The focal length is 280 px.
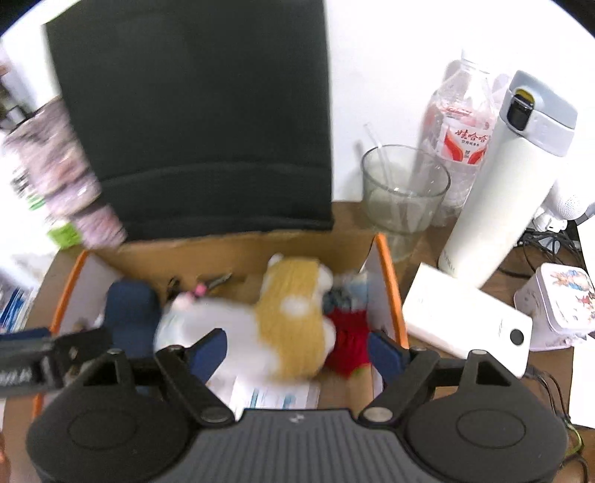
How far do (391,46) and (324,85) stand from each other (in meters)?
0.135

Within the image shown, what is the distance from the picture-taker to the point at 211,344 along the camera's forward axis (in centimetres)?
11.2

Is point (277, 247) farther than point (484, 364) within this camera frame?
Yes

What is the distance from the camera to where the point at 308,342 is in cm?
18.1

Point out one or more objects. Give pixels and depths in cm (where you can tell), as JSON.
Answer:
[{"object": "blurred white plush", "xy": [208, 323]}, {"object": "tan plush", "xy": [294, 316], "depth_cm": 18.8}, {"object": "glass", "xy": [404, 193]}]

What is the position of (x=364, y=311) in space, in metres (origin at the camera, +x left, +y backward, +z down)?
(-0.057, -0.234, 0.038)

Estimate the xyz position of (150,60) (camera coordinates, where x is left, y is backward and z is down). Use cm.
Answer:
(11.1, -14.0, -15.5)

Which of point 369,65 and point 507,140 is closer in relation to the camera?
point 507,140

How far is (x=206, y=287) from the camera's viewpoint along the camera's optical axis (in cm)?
28.6

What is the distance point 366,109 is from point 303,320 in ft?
0.768

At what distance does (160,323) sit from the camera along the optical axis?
21.5 cm

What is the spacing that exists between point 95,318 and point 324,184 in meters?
0.288

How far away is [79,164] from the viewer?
22.8cm

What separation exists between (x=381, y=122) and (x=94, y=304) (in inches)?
15.40

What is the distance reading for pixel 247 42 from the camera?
13.1 centimetres

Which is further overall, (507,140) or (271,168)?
(271,168)

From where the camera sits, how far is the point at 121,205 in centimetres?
26.1

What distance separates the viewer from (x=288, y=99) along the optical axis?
16.2 cm
